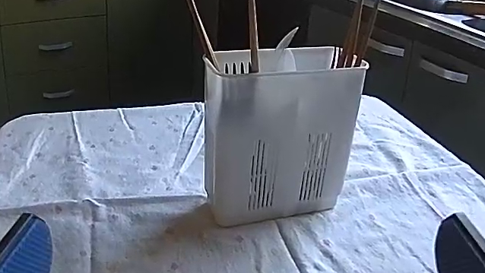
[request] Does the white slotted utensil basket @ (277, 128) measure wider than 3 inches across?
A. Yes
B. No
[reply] A.
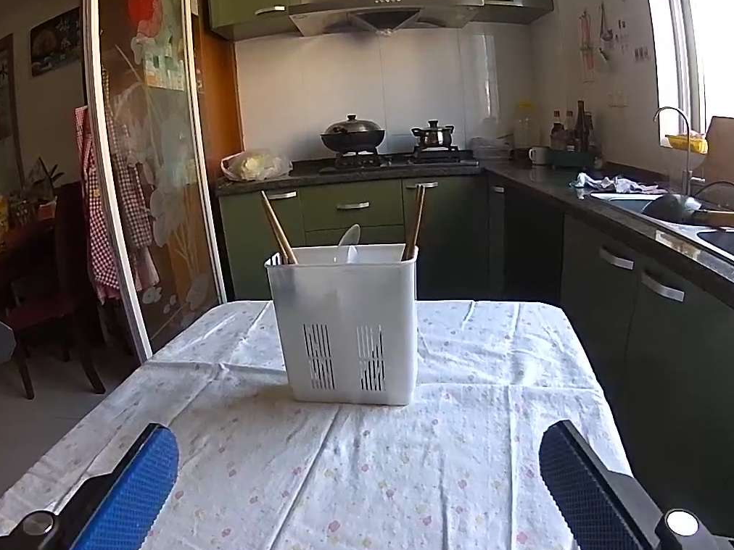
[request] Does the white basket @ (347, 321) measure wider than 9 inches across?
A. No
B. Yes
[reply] A.
